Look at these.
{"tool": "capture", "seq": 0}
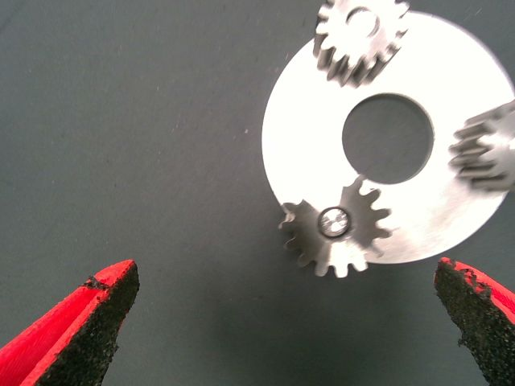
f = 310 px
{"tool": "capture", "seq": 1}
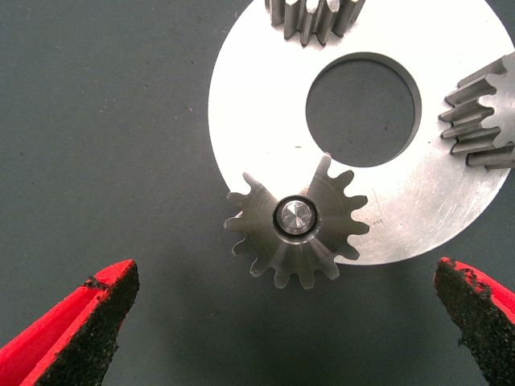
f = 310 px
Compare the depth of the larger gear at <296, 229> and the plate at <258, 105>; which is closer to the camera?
larger gear
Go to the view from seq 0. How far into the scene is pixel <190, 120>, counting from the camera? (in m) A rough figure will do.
0.19
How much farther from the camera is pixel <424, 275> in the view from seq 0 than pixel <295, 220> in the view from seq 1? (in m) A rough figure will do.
0.07
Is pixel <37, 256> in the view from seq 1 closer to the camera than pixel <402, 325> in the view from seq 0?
Yes
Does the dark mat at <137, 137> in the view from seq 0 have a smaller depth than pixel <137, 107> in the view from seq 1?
No
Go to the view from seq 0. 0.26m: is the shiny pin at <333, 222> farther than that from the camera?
No
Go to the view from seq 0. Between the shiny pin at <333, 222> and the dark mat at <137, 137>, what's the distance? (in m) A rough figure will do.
0.13
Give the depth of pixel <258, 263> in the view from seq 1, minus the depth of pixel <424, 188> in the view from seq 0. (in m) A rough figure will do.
-0.06
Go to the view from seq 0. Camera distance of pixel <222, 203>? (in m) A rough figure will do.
0.19
